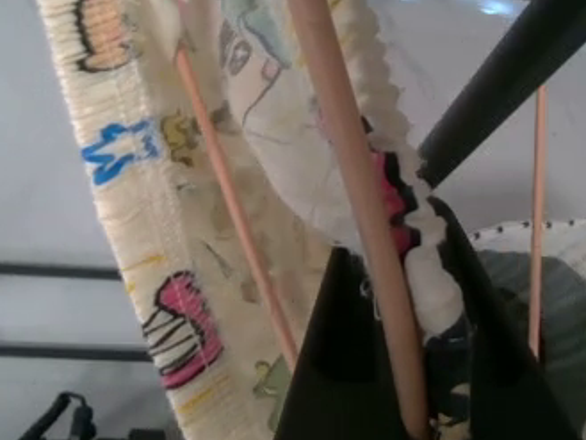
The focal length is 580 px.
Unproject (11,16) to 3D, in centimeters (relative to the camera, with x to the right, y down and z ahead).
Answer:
(-55.4, -40.2, 119.2)

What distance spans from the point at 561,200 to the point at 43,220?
3.392ft

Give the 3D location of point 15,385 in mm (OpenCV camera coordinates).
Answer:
(-473, 285, 1029)

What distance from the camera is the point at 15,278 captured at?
42.22 inches

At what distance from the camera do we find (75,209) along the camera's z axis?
43.68 inches

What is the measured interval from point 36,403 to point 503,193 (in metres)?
0.968

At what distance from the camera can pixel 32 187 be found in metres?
1.114

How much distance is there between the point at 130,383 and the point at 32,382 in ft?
0.536

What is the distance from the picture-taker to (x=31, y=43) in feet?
3.881

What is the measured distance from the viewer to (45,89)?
116.2 cm

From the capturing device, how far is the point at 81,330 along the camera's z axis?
1.058 metres

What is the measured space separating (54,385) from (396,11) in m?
1.005

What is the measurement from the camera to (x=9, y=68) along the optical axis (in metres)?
1.167

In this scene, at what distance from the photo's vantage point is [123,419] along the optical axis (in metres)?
1.027

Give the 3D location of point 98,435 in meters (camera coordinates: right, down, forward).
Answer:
(-0.330, 0.371, 1.019)

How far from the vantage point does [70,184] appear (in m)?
1.121

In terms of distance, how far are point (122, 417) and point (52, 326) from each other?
0.202m
